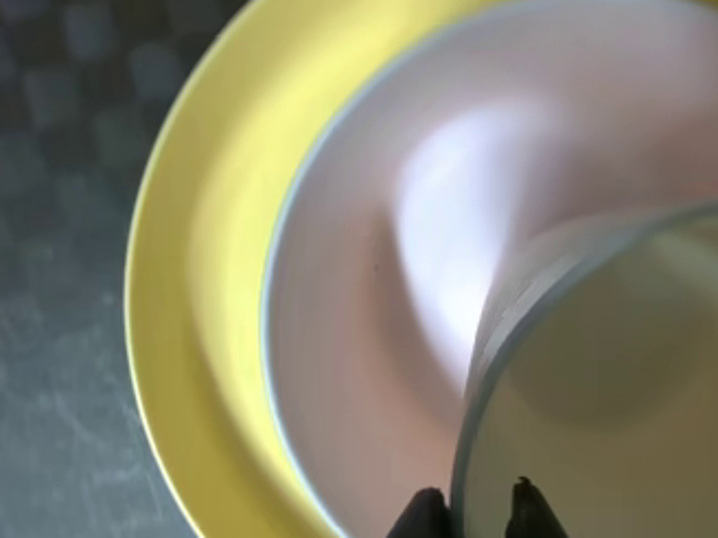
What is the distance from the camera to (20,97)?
0.591 feet

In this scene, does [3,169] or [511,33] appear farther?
[3,169]

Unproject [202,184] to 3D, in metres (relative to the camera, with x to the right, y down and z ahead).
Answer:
(-0.033, -0.018, 0.164)

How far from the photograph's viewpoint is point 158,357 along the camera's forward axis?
6.55 inches

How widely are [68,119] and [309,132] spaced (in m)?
0.058

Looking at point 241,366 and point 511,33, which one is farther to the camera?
point 241,366

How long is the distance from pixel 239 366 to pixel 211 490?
2.9cm

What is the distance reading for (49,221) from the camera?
18.3cm

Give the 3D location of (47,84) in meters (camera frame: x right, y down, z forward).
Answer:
(-0.072, -0.043, 0.179)

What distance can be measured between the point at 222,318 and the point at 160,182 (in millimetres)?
35

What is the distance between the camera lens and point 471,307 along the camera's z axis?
176 mm

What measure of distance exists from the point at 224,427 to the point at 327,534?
0.124ft

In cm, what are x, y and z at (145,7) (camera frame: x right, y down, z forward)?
(-4.8, -6.1, 17.5)

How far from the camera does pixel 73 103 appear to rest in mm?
179

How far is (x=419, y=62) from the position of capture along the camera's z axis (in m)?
0.157

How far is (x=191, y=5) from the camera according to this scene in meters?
0.174

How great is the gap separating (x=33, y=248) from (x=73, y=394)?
37 millimetres

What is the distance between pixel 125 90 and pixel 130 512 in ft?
0.342

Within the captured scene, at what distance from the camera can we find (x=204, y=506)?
0.169 metres

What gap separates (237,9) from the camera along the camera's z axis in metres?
0.173

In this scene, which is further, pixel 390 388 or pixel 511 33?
pixel 390 388
